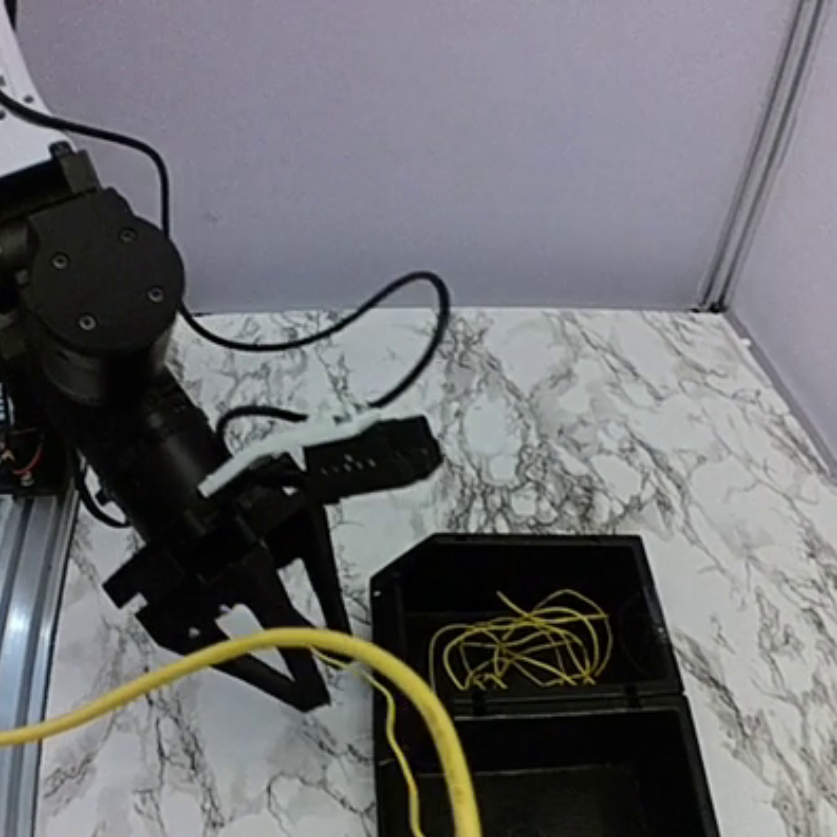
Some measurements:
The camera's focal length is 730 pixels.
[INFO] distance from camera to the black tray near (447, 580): 49 centimetres
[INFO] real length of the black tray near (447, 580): 18 centimetres
